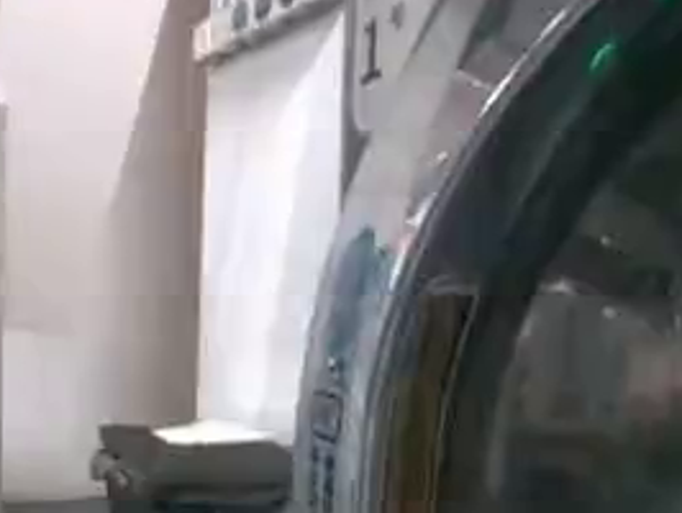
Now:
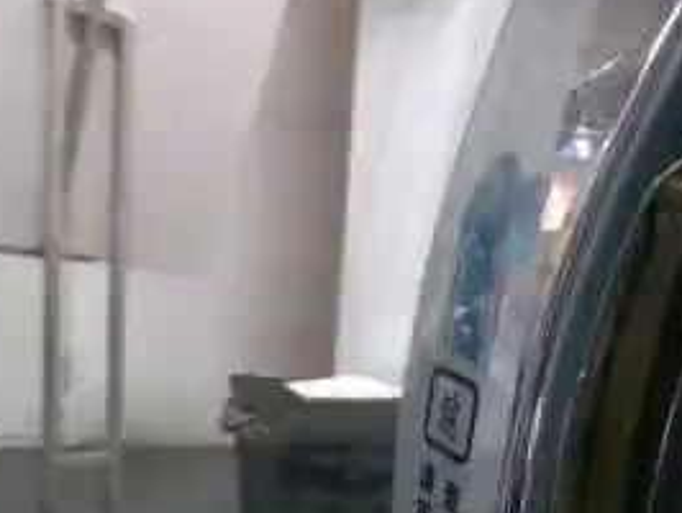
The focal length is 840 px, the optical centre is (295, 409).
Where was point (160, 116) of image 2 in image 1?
[31, 189]
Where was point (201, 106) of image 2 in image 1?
[68, 180]
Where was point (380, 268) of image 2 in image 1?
[236, 322]
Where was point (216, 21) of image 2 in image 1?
[81, 105]
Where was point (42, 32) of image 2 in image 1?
out of view
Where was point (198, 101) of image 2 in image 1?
[66, 175]
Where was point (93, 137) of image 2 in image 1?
out of view
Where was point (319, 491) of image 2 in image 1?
out of view
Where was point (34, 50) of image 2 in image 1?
out of view
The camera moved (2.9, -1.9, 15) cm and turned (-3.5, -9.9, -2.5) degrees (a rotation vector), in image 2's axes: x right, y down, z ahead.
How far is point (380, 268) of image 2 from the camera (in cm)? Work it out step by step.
Match in image 1: (236, 322)
Lens distortion: small
With the camera's turn undone = (236, 322) rotated by (3.5, 9.9, 2.5) degrees = (387, 270)
Disparity in x = 387 - 380 = 7 px, too small to triangulate
Depth ≈ 183.0 cm
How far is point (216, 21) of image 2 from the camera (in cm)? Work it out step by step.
Match in image 1: (81, 105)
Lens distortion: small
With the camera's turn undone = (81, 105) rotated by (3.5, 9.9, 2.5) degrees = (242, 49)
Disparity in y = 49 - 21 = 28 px
Pixels from centre = 49 - 409 = -360 px
Depth = (focal length × move down - pixels from centre × move ahead) / disparity = (840 × (-1.9) - (-360) × 15) / 28 = (-1596 - (-5400)) / 28 = 3804 / 28 = 135.9 cm
